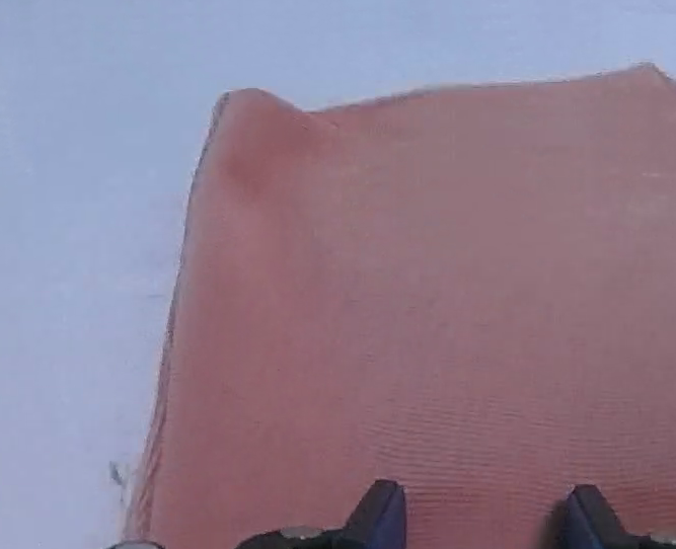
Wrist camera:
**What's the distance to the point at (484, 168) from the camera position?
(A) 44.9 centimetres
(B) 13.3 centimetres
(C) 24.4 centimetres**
C

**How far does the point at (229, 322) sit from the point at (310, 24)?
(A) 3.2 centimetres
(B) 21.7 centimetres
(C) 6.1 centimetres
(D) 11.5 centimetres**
B

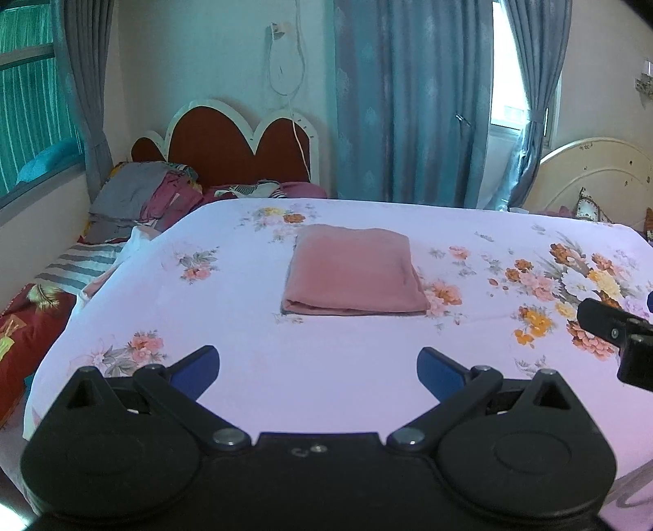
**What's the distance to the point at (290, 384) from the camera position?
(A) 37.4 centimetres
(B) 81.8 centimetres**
A

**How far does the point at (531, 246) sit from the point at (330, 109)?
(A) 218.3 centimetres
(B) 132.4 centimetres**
B

